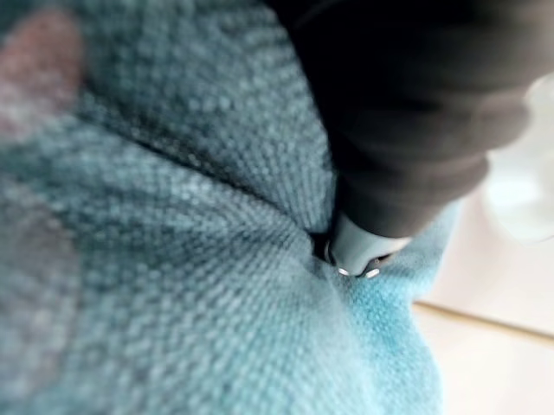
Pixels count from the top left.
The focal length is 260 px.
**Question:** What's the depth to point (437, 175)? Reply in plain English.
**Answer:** The camera is separated from point (437, 175) by 6 centimetres.

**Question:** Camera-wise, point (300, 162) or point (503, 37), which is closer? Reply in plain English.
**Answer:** Measured from the camera, the closer of point (300, 162) and point (503, 37) is point (503, 37).

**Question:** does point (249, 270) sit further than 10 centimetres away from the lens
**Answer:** no

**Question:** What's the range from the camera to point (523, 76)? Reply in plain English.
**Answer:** The distance between the lens and point (523, 76) is 5 centimetres.

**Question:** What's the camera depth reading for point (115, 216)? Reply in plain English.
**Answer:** The camera sees point (115, 216) at a depth of 5 centimetres.

